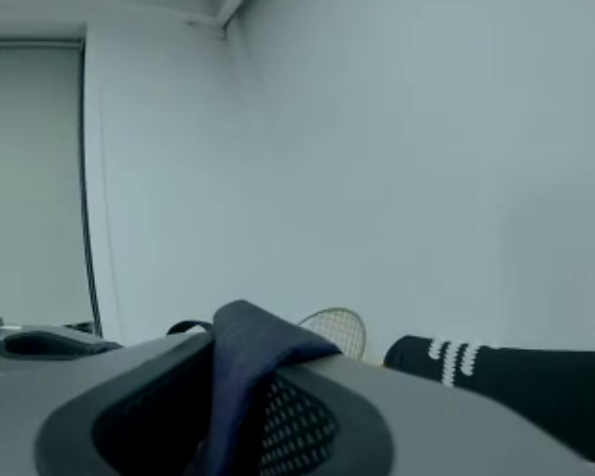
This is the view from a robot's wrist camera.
point (316, 312) behind point (424, 46) (depth):
69.4 centimetres
depth to point (456, 233):
111.0 centimetres
farther from camera (point (425, 333) vs point (301, 133)):
point (301, 133)
